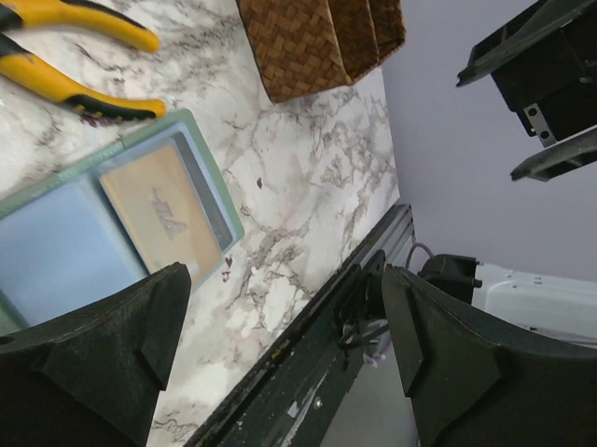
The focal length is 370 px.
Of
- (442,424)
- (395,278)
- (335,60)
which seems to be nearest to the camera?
(442,424)

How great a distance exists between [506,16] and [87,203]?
0.679 metres

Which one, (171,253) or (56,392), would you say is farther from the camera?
(171,253)

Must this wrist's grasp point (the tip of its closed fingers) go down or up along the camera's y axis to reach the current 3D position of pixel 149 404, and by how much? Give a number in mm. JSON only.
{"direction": "down", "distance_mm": 35}

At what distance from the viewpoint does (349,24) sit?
372mm

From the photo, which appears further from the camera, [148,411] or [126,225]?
[126,225]

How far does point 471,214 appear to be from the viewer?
71.7 centimetres

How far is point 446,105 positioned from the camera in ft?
2.189

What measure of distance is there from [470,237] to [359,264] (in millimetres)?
337

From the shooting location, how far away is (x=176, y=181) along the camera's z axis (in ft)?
0.742

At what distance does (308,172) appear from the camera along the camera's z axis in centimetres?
40.3

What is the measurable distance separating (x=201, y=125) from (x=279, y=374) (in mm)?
231

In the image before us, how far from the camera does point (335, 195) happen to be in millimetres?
462

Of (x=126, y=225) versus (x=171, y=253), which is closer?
(x=126, y=225)

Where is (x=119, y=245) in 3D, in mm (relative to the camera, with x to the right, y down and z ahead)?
(-101, 10, 203)

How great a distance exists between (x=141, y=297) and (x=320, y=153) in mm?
350

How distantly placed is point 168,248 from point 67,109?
9.0 cm

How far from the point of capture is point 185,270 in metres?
0.144

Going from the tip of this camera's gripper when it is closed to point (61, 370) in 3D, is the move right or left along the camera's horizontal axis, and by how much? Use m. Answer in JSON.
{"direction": "left", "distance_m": 0.040}

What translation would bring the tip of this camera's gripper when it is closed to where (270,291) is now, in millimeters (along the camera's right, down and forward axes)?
(-21, 38, 182)

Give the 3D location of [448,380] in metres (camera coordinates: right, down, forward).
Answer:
(0.035, 0.037, 0.087)

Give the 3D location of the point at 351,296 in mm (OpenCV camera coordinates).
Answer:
(64, 89, 472)

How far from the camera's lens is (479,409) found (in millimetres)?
72

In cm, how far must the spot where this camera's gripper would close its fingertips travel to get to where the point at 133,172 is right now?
11.4

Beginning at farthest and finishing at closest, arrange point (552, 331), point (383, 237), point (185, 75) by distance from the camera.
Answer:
1. point (383, 237)
2. point (552, 331)
3. point (185, 75)

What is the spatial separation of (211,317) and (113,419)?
17.7 centimetres

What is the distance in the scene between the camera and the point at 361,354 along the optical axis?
1.669 ft
